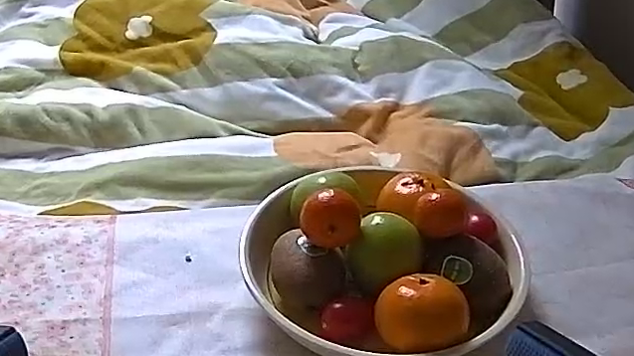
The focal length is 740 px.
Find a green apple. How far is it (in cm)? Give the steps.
Location: (384, 252)
Endpoints: (348, 267), (415, 229)
Apparent size = sqrt((415 - 348)^2 + (267 - 229)^2) = 77 px
Physical size ≈ 5.2 cm
Distance from the camera = focal length * physical size / apparent size = 740 * 5.2 / 77 = 50.0 cm
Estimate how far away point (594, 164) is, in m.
0.937
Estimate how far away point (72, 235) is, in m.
0.569
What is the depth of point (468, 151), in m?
0.963
